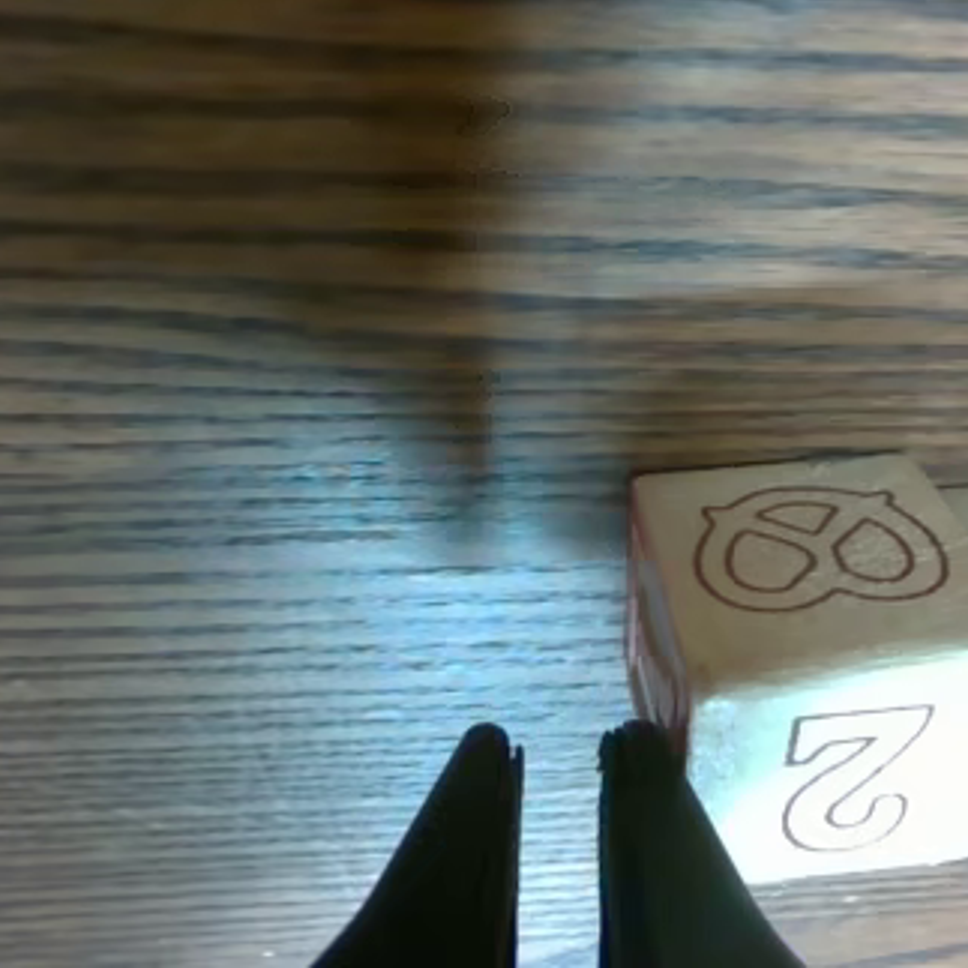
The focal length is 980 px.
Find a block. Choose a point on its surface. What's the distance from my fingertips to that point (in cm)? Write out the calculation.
Where the fingertips would meet: pixel (535, 775), depth ≈ 9.5 cm
Block: pixel (831, 657), depth ≈ 8.2 cm
Forward = object depth - fingertip depth = 8.2 - 9.5 = -1.3 cm
Right of the fingertips ≈ 2.5 cm
Down from the fingertips ≈ -1.5 cm
Straight-line distance = sqrt(forward^2 + right^2 + down^2) = sqrt((-1.3)^2 + 2.5^2 + (-1.5)^2) = 3.2 cm
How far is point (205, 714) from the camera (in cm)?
11.6
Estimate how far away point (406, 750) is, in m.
0.12
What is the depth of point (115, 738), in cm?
11.7
